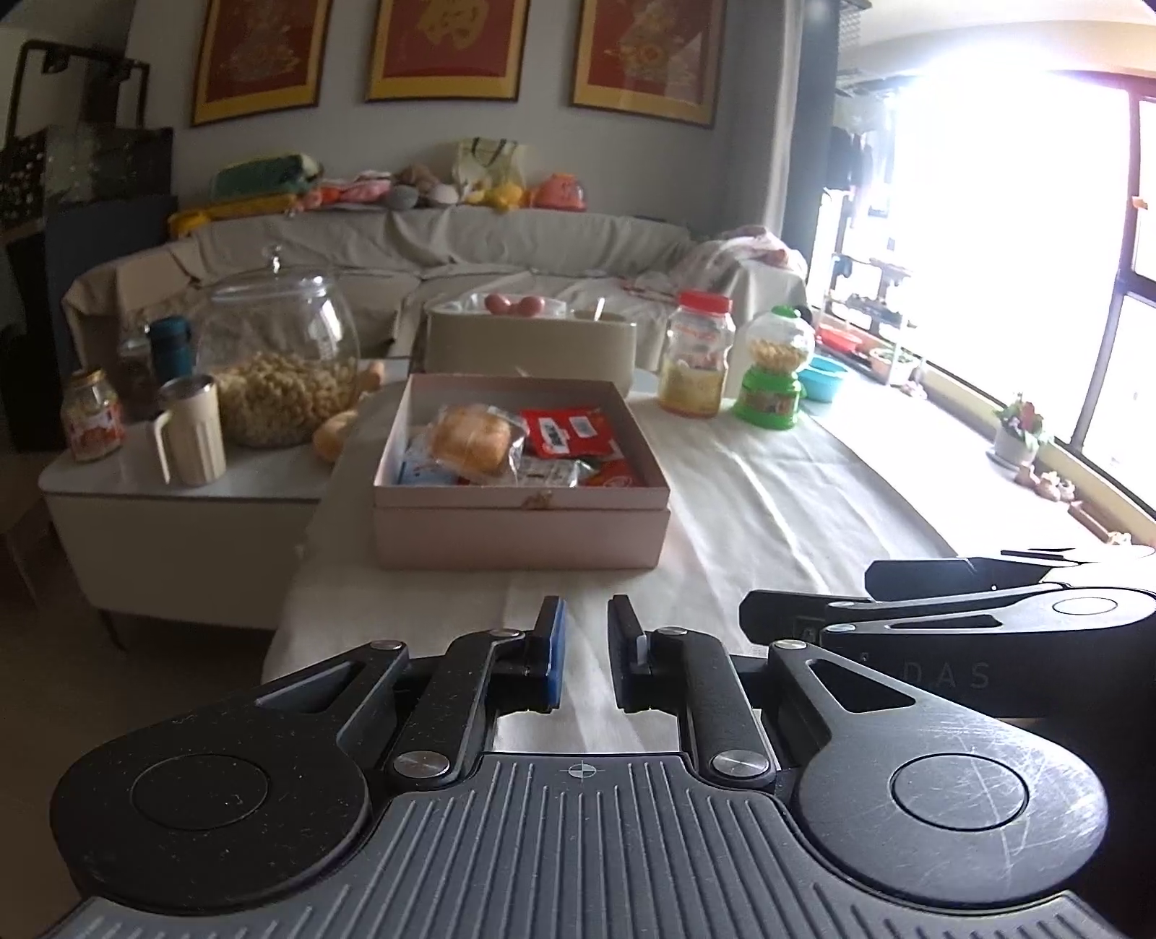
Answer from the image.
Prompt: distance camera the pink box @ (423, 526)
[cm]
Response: 34.1 centimetres

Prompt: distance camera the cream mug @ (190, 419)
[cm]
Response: 57.4 centimetres

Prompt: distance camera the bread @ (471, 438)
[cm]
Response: 38.7 centimetres

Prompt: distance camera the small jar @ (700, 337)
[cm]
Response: 61.6 centimetres

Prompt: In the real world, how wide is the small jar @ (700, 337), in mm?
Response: 75 millimetres

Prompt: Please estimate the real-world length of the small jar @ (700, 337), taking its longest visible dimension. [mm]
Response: 150 millimetres

